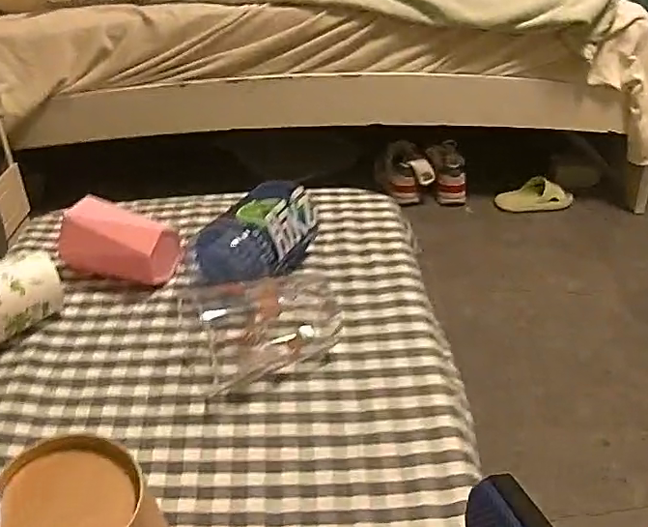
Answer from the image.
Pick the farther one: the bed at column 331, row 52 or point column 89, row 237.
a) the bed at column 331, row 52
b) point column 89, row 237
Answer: a)
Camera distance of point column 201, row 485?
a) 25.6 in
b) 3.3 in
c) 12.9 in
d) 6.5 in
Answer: c)
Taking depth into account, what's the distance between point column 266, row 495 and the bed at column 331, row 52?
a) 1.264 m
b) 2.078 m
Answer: a)
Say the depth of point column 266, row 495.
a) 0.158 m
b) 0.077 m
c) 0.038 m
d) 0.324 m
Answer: d)
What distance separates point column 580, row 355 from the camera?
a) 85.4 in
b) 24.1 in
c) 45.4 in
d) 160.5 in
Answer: c)
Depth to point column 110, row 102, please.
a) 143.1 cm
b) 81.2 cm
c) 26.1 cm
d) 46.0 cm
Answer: a)
